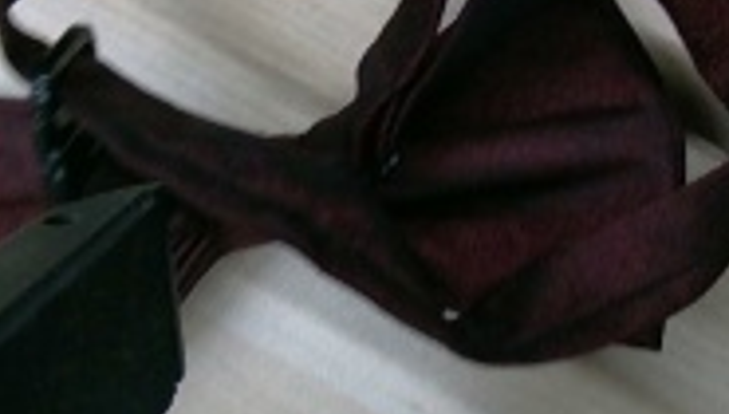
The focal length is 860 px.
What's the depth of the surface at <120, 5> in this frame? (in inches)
6.2 in
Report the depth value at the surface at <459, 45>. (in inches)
5.0 in
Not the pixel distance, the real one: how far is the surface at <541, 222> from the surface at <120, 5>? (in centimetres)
8.4 cm
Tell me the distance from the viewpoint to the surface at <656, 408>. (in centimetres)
13.7 cm
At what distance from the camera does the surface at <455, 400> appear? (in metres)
0.146 m
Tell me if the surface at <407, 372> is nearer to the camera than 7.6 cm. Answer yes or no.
no
